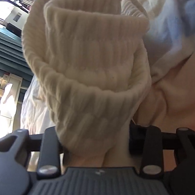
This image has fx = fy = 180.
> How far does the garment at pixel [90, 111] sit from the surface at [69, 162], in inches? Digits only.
1.3
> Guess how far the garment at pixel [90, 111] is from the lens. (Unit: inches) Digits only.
2.9
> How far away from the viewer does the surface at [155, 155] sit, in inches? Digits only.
2.7
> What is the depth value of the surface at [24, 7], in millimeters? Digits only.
1149
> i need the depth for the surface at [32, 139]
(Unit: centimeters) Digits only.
8.9
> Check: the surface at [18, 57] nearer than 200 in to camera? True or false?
True.
